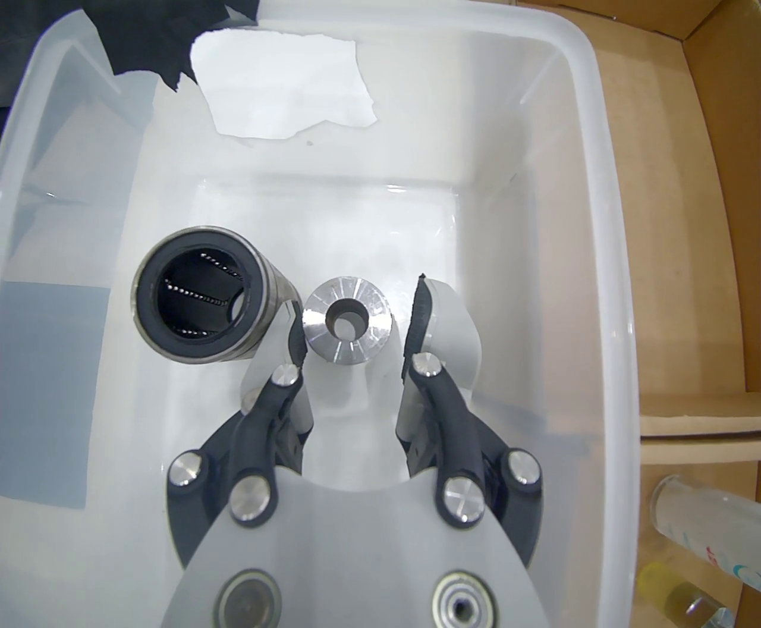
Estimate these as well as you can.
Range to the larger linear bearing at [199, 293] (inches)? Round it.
Around 5 inches.
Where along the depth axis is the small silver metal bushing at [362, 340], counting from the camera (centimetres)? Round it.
Around 12 centimetres.
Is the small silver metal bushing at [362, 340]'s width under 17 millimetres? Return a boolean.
False
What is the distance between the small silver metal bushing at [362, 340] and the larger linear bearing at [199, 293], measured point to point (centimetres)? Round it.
Around 8 centimetres.
